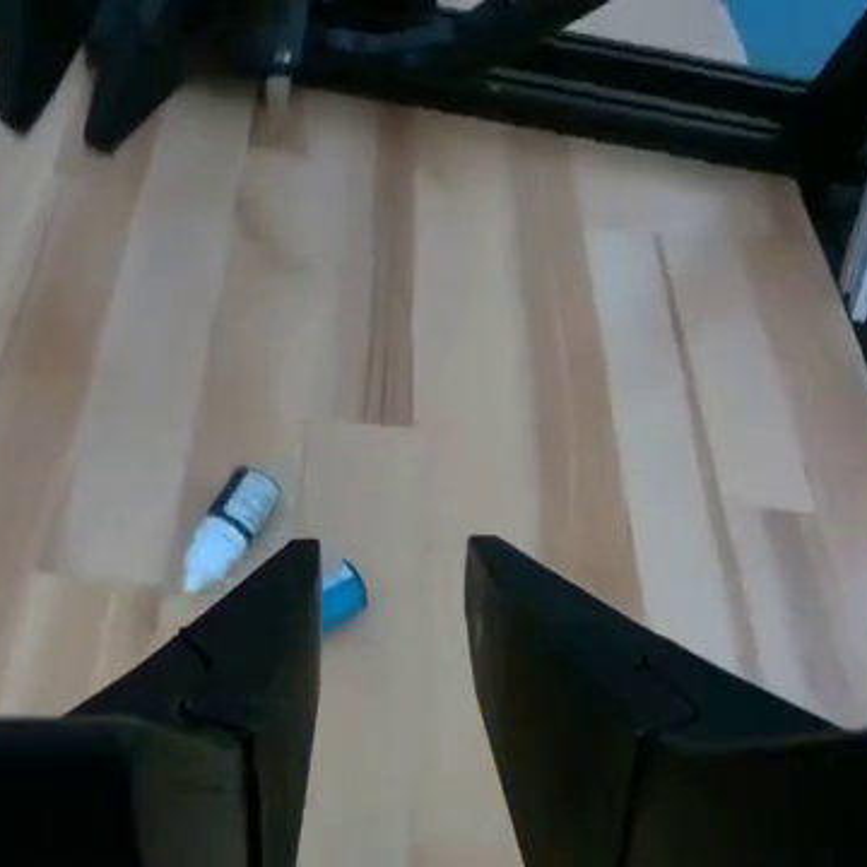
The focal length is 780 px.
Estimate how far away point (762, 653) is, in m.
0.29
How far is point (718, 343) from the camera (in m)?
0.37
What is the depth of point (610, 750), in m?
0.06
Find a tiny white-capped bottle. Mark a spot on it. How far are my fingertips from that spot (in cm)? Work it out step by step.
Where the fingertips would meet: pixel (401, 577), depth: about 11.0 cm
Tiny white-capped bottle: pixel (244, 504), depth: about 26.9 cm
Ahead = object depth - fingertip depth = 26.9 - 11.0 = 15.9 cm
Right of the fingertips: about -3.9 cm
Down from the fingertips: about 0.3 cm
Straight-line distance = sqrt(ahead^2 + right^2 + down^2) = sqrt(15.9^2 + (-3.9)^2 + 0.3^2) = 16.4 cm
